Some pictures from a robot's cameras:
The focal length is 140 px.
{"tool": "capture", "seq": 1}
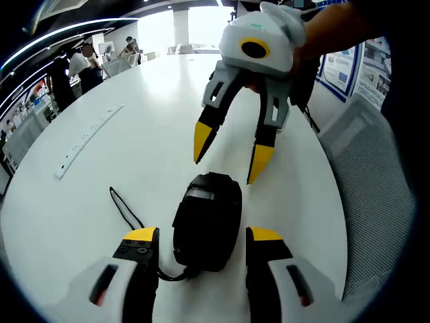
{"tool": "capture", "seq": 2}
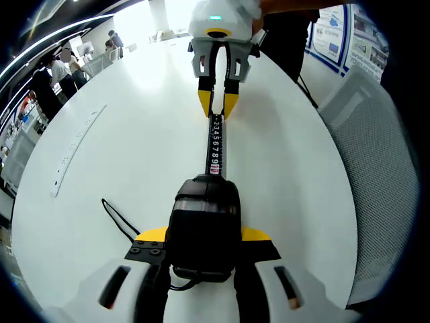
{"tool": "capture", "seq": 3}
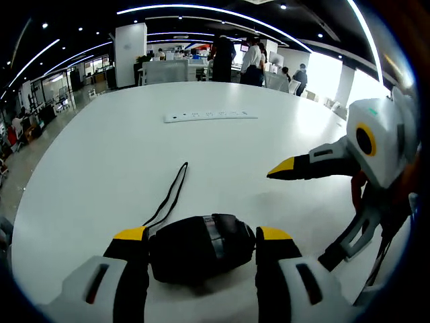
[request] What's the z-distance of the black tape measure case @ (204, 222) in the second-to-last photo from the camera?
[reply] approx. 69 mm
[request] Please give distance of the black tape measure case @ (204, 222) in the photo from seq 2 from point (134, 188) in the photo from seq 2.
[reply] approx. 141 mm
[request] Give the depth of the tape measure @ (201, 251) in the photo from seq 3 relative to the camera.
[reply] approx. 68 mm
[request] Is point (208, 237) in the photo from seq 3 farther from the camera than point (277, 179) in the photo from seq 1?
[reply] no
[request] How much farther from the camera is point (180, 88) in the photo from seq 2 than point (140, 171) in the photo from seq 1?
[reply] 105 mm
